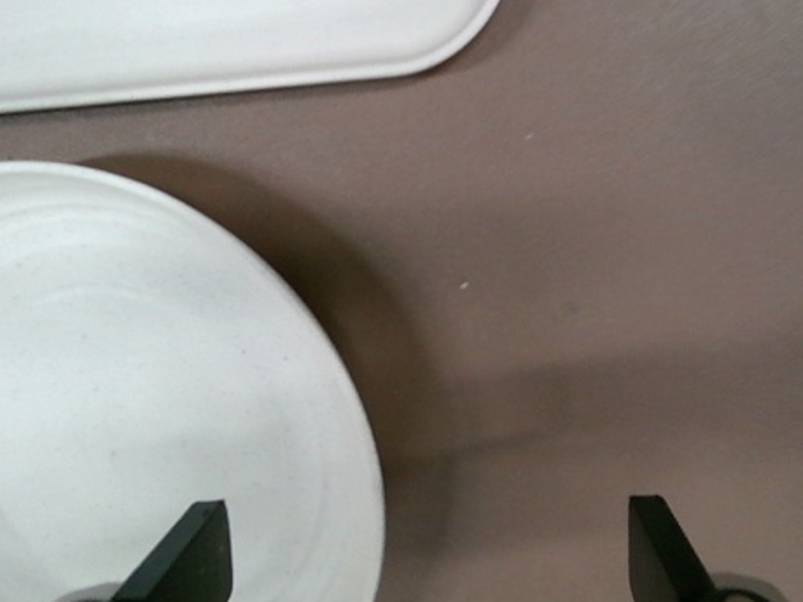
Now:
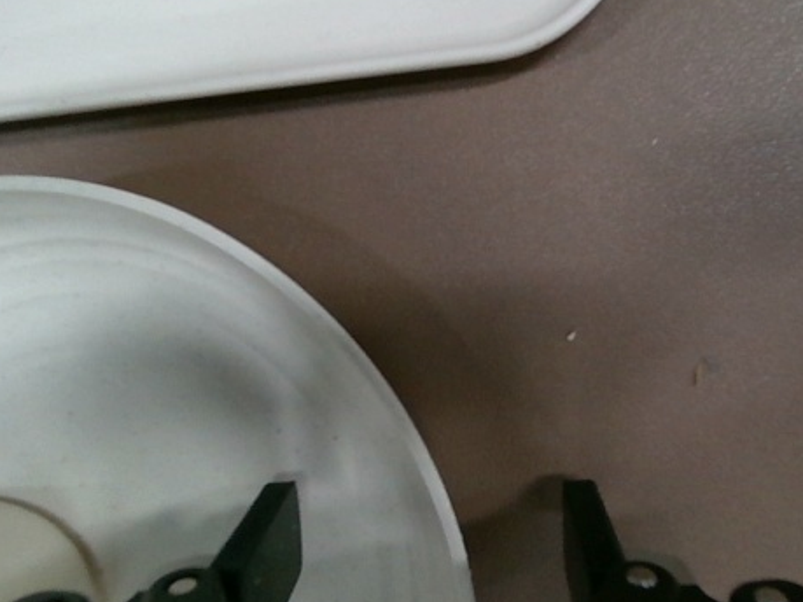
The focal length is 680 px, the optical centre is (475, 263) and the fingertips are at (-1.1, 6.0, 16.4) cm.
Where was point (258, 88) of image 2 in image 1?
[217, 91]
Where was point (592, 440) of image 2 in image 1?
[485, 368]
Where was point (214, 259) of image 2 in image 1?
[187, 225]
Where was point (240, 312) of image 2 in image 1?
[210, 264]
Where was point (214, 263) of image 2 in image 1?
[187, 228]
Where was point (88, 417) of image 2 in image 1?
[97, 339]
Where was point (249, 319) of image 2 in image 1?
[217, 270]
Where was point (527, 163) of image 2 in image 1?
[431, 151]
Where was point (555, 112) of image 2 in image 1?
[453, 111]
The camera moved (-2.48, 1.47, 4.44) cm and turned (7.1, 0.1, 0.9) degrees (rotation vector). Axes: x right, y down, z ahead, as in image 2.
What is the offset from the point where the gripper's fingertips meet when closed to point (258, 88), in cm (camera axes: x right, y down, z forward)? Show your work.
In image 1: (217, 91)
Lens distortion: small
Corrected for the turn = (217, 91) rotated by (-7.1, -0.1, -0.9) degrees = (220, 182)
Disparity in y = 182 - 88 = 94 px
Pixels from centre = 182 - 263 = -81 px
Depth = (focal length · move down - pixels from centre · move ahead) / disparity = (680 · 1.47 - (-81) · 4.44) / 94 = (999.6 - (-359.64)) / 94 = 1359.24 / 94 = 14.5 cm
Right of the camera = (x - centre x) · depth / focal length = (258 - 475) · 14.5 / 680 = -4.6 cm
Down from the camera = (y - centre y) · depth / focal length = (88 - 263) · 14.5 / 680 = -3.7 cm
From the fingertips = (right, down, depth) - fingertips = (-4.6, -3.7, 14.5) - (-1.1, 6.0, 16.4) = (-3.5, -9.7, -1.9) cm
Between the fingers? no
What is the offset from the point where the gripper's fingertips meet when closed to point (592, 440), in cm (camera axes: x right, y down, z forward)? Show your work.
In image 1: (485, 368)
Lens distortion: small
Corrected for the turn = (485, 368) rotated by (-7.1, -0.1, -0.9) degrees = (486, 456)
Disparity in x = 486 - 592 = -106 px
Pixels from centre = 486 - 475 = 11 px
Depth = (focal length · move right - pixels from centre · move ahead) / disparity = (680 · (-2.48) - 11 · 4.44) / (-106) = (-1686.4 - 48.84) / (-106) = -1735.24 / (-106) = 16.4 cm
Right of the camera = (x - centre x) · depth / focal length = (592 - 475) · 16.4 / 680 = 2.8 cm
Down from the camera = (y - centre y) · depth / focal length = (440 - 263) · 16.4 / 680 = 4.3 cm
From the fingertips = (right, down, depth) - fingertips = (2.8, 4.3, 16.4) - (-1.1, 6.0, 16.4) = (3.9, -1.7, 0.0) cm
Between the fingers? maybe
